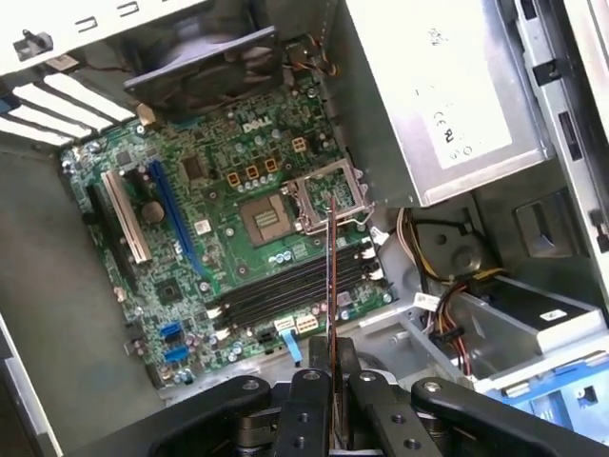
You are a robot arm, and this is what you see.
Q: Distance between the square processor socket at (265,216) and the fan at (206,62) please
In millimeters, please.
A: Best guess: 161 mm.
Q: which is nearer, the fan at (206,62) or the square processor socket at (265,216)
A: Looks like the fan.
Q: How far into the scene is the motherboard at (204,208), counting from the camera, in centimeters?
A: The depth is 35.1 cm.
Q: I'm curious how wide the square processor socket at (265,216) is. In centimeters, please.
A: Somewhere near 4.0 cm.
